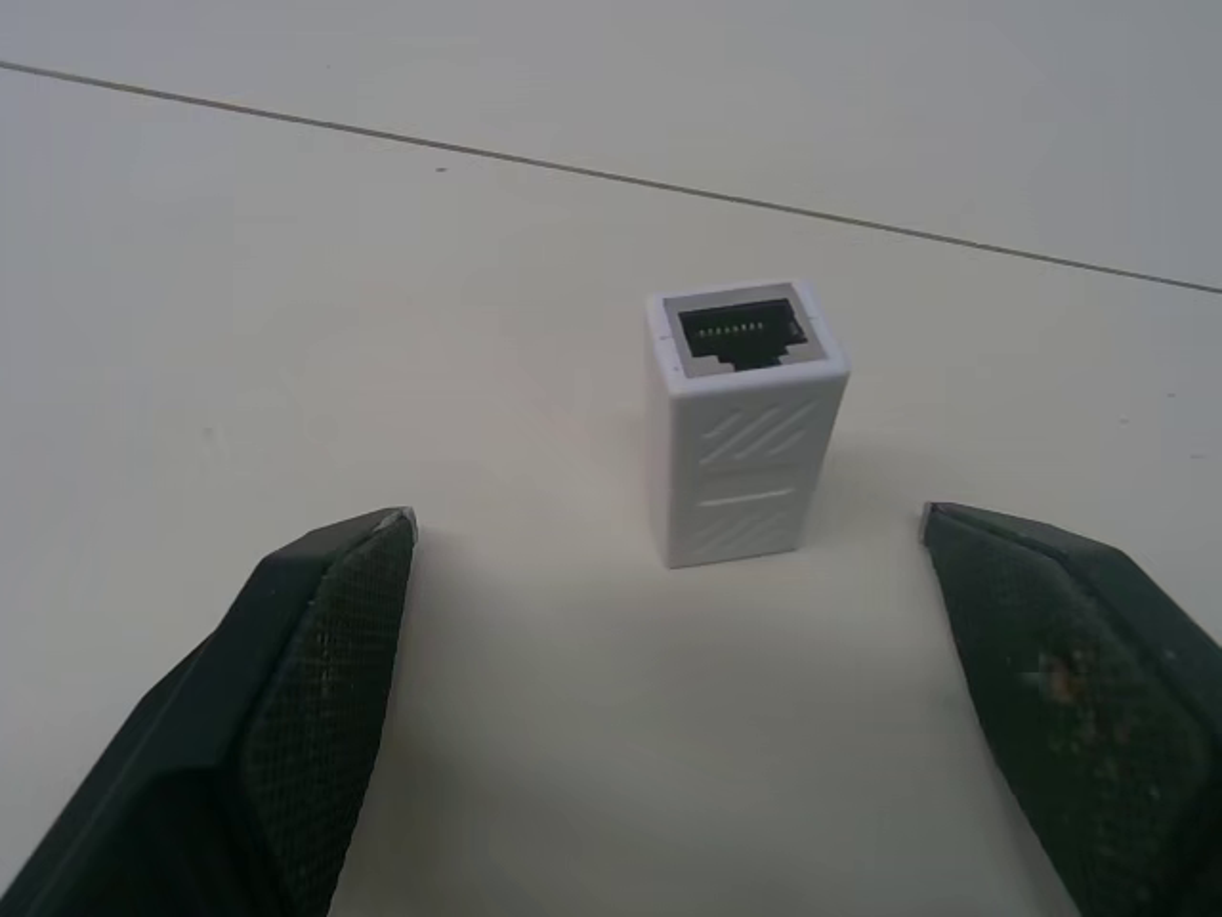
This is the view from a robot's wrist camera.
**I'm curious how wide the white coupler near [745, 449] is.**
1.9 centimetres.

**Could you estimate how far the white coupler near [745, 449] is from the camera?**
8.6 centimetres.

